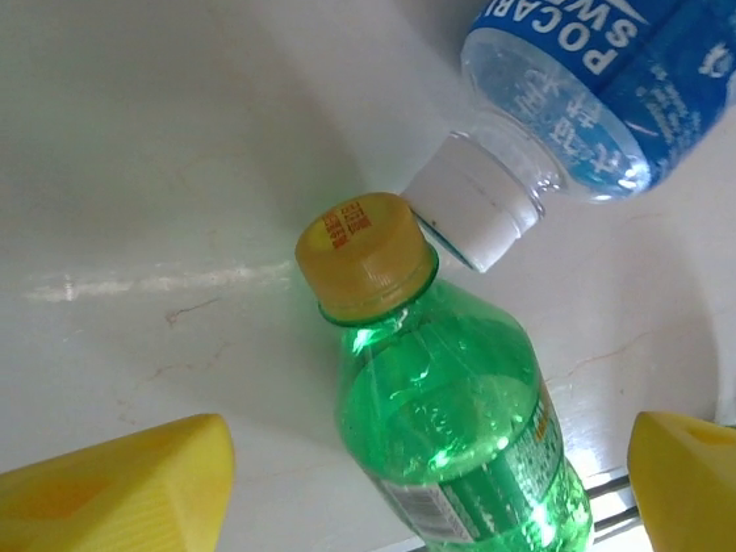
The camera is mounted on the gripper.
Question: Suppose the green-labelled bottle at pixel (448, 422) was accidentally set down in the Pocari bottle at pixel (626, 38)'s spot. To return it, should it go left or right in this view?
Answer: Left

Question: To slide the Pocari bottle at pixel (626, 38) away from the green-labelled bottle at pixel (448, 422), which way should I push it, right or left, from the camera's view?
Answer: Right

